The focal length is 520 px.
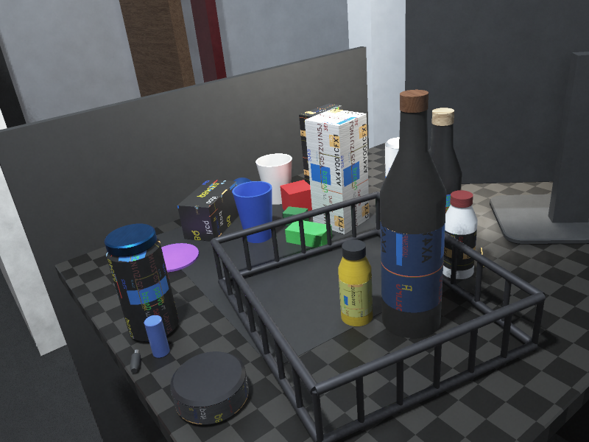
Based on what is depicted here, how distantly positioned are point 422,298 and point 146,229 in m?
0.357

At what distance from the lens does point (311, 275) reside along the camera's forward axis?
803 mm

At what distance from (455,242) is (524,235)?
20.8 cm

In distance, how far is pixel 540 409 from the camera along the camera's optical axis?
0.539m

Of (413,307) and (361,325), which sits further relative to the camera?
(361,325)

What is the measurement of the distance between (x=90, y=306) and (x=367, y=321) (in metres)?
0.419

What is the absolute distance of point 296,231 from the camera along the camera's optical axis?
2.900 feet

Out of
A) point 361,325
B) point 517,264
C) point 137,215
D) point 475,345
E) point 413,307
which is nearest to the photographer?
point 475,345

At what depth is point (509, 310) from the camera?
22.07 inches

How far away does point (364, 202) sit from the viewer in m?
0.929

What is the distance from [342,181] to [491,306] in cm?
30.8

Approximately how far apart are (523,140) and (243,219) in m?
0.479

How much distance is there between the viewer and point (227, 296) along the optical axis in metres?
0.759

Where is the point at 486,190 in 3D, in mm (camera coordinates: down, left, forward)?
(-60, -378, 1018)

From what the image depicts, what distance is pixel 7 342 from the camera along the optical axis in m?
1.880

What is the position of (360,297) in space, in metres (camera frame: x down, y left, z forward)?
(0.098, -0.085, 0.664)

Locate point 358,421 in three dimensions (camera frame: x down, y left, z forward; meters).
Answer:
(0.205, -0.066, 0.531)

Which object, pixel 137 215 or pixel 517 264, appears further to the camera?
pixel 137 215

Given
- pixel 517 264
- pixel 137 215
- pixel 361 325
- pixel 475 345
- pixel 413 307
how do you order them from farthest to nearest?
pixel 137 215 > pixel 517 264 > pixel 361 325 > pixel 413 307 > pixel 475 345

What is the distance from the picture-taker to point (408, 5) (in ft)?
2.506

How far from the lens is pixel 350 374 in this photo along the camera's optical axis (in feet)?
1.627

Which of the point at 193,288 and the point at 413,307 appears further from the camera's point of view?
the point at 193,288

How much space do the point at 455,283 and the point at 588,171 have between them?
30.1cm
